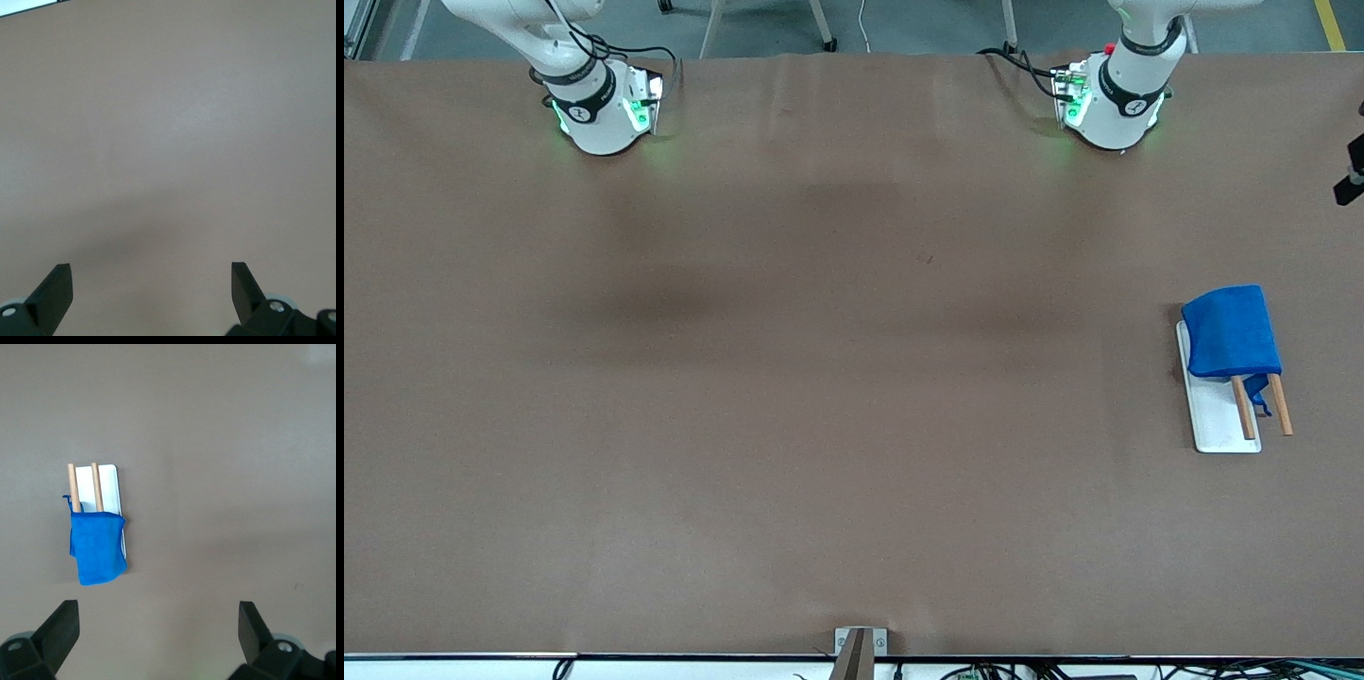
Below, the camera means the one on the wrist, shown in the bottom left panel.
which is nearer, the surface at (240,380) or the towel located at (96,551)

the towel located at (96,551)

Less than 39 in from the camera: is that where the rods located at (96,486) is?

yes

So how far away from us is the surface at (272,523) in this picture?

70.5 cm

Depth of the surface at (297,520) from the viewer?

70.8 cm

